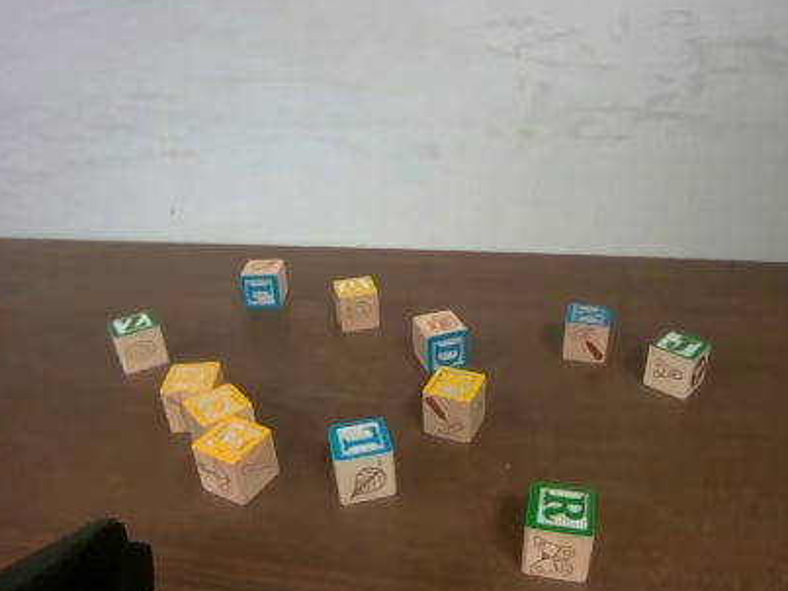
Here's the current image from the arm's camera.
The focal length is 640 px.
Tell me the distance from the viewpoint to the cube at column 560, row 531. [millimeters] 279 mm
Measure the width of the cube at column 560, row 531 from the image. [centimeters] 2.9 cm
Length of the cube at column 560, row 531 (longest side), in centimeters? 4.2 cm
